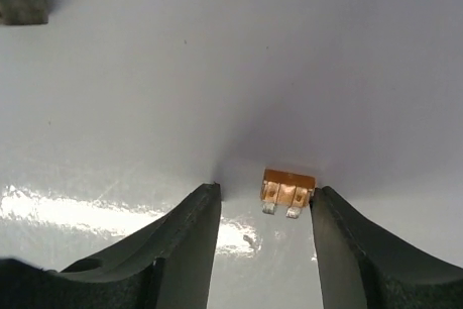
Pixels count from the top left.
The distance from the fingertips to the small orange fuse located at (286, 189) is 1.1 centimeters.
